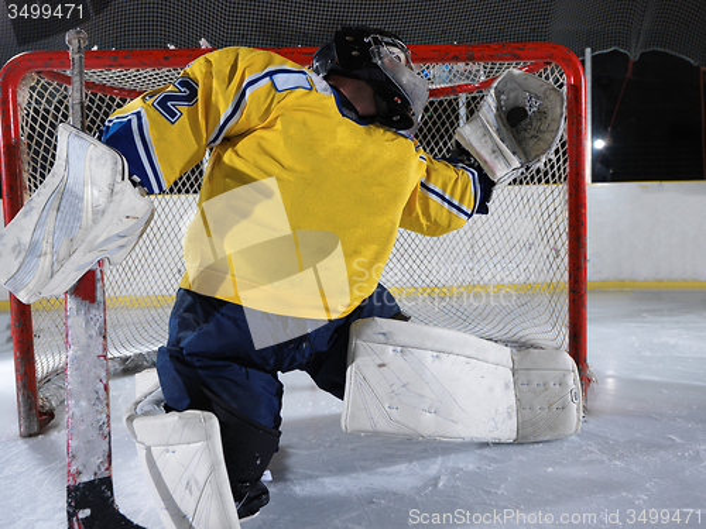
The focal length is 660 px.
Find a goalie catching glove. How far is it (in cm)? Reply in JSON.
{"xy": [514, 124], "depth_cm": 219.8}
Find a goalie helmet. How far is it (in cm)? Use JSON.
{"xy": [377, 72], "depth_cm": 169.7}
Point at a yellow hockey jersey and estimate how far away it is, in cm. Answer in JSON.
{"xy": [287, 184], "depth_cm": 161.4}
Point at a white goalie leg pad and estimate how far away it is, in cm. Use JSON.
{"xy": [455, 385], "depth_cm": 196.1}
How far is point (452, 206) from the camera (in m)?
2.03
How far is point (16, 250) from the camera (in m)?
1.34
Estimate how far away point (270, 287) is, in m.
1.66
